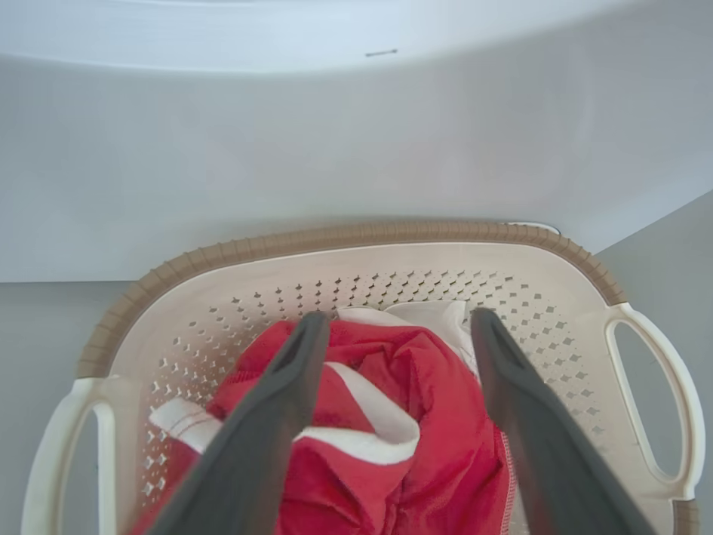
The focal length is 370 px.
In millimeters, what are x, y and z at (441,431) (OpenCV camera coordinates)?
(54, 103, 228)

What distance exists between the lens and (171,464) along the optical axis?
214mm

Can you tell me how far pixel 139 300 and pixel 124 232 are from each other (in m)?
0.05

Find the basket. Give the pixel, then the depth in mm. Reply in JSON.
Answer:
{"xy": [587, 313], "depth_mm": 220}

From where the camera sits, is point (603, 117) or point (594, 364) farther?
point (594, 364)

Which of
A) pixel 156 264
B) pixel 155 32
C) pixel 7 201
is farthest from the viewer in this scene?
pixel 156 264

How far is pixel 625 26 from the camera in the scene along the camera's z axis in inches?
3.94

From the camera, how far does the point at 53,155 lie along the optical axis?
0.494ft

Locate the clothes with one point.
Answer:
(399, 443)

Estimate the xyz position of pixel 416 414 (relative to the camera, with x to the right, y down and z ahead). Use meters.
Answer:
(0.038, 0.093, 0.231)

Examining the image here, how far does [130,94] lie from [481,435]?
0.25 m

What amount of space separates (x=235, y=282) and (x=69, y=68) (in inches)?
5.26

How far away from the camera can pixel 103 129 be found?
140mm

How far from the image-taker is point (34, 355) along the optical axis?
0.31 metres

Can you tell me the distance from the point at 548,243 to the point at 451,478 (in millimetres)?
158

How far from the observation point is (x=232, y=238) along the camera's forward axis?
23.1 cm

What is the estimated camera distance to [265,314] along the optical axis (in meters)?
0.28

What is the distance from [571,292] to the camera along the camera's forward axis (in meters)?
0.22

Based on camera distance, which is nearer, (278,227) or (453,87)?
(453,87)
